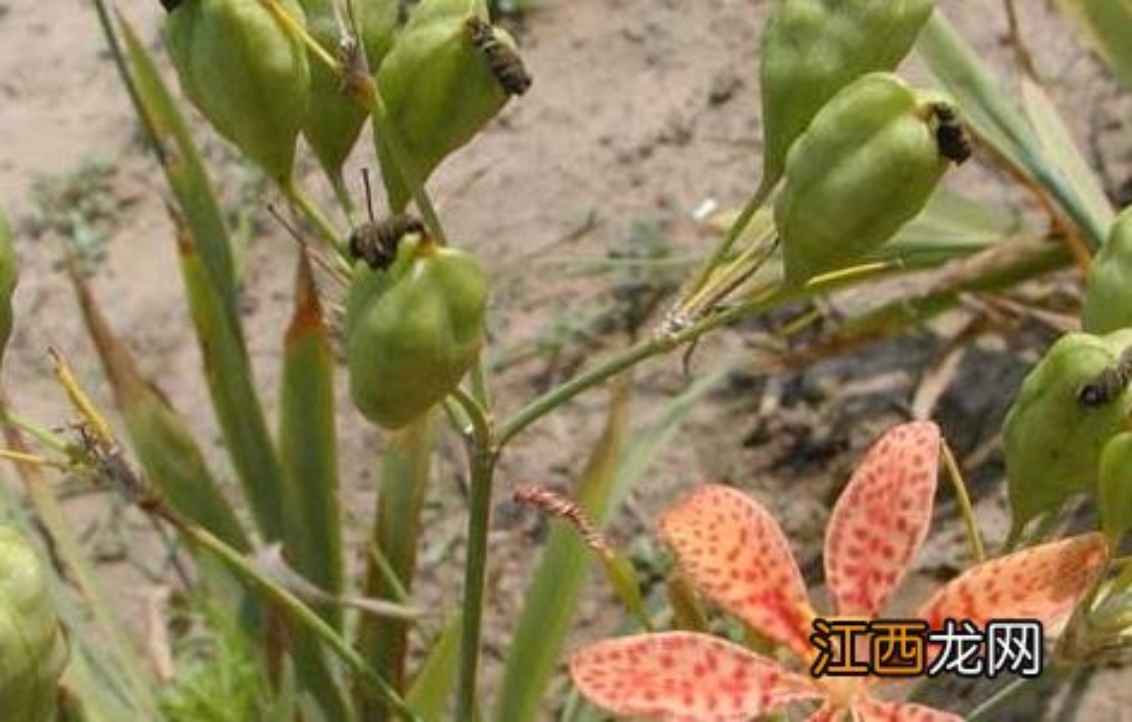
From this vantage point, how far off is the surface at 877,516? 39.4 centimetres, roughly.
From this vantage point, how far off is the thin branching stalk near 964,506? 41.0 centimetres, roughly.
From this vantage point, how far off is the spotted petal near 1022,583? 38.2 centimetres, roughly.
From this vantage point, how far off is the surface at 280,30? 40.5 centimetres, roughly.
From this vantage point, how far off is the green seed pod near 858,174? 38.2 centimetres, roughly.
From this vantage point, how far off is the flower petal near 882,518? 39.4 centimetres, roughly.
